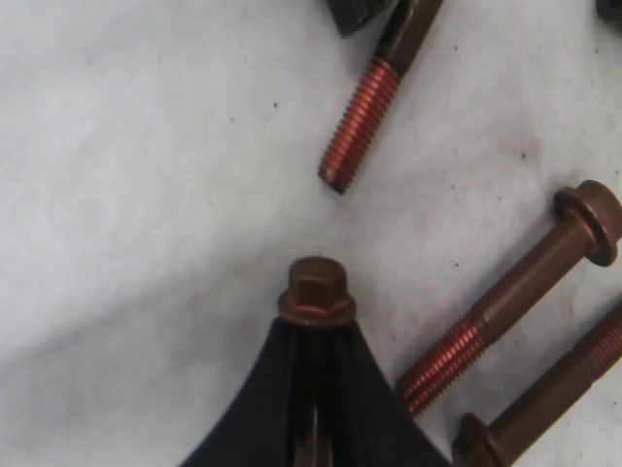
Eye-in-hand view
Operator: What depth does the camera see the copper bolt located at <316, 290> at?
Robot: 4.1 in
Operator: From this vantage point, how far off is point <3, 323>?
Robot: 4.5 in
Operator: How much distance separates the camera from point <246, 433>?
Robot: 3.0 in
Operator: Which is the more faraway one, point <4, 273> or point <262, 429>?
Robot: point <4, 273>
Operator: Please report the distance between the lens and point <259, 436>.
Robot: 3.0 in
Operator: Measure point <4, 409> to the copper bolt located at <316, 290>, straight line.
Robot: 3.3 in
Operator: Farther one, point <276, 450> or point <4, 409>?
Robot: point <4, 409>
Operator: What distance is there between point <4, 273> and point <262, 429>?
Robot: 3.0 in
